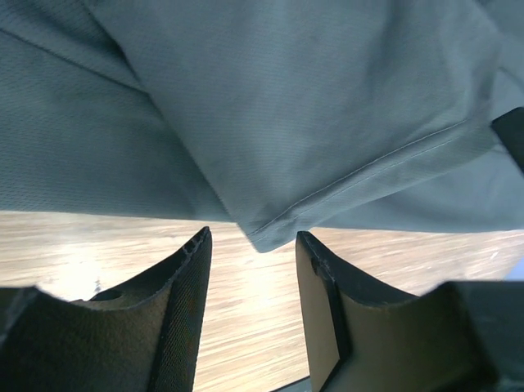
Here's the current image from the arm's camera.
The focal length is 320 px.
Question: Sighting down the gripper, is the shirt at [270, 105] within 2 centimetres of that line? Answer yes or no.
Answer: No.

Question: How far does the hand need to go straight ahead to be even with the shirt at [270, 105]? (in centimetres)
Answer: Only counting the approach direction, the shirt at [270, 105] is forward of the fingertip plane by 3.3 centimetres.

